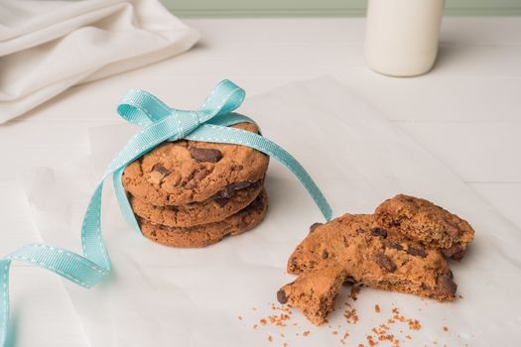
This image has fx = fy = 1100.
- longest side of the bitten cookie near (361, 266): 79 mm.
- Euclidean the chocolate chip near (231, 189)–the ribbon tail near (266, 149): 29 mm.
- the bitten cookie near (361, 266) observed depth: 546 mm.
- the chocolate chip near (231, 189) estimated length: 20 mm.
